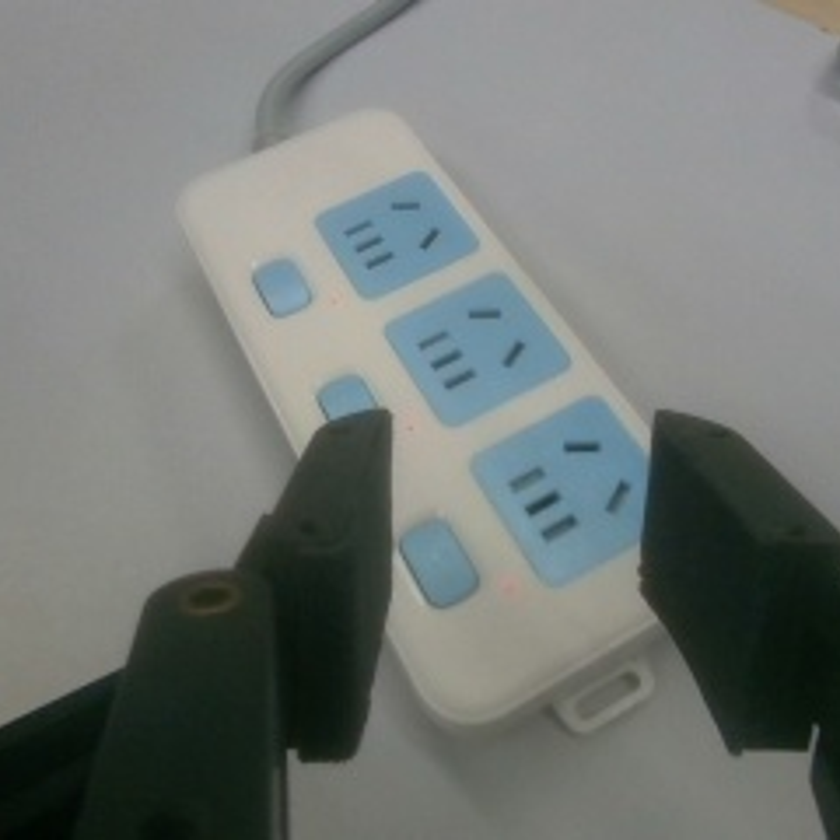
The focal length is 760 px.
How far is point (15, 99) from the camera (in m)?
0.279
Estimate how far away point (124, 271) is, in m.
0.236
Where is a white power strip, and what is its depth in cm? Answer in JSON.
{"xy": [390, 313], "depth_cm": 18.6}
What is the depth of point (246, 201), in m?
0.209
